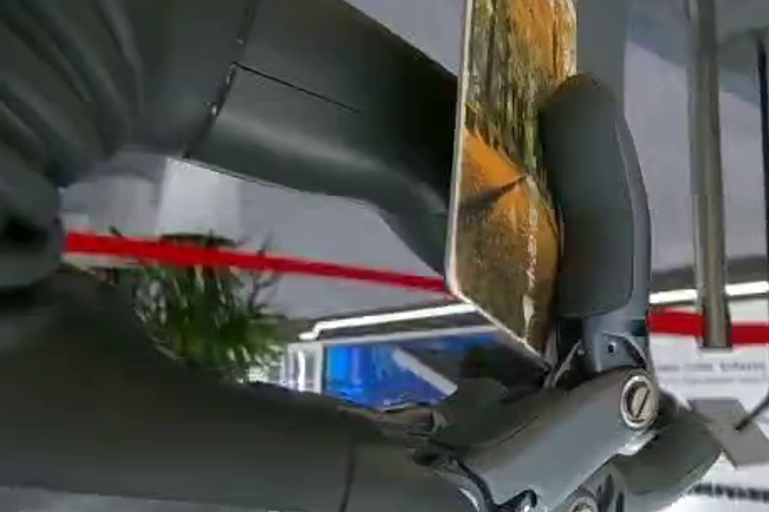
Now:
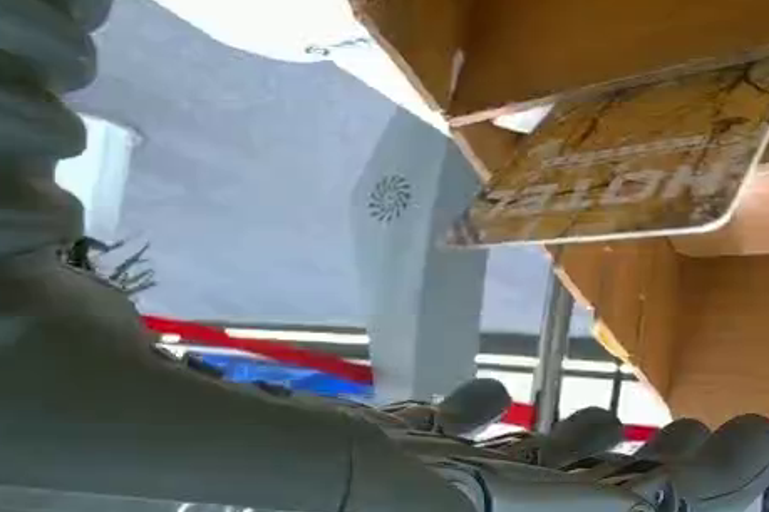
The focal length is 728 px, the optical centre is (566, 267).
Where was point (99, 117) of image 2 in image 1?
hidden
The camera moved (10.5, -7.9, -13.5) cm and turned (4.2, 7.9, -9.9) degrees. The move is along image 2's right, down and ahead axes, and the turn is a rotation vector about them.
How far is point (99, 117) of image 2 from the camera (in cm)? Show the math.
Same point in image 1: hidden, so can't triangulate
Estimated depth ≈ 249.8 cm
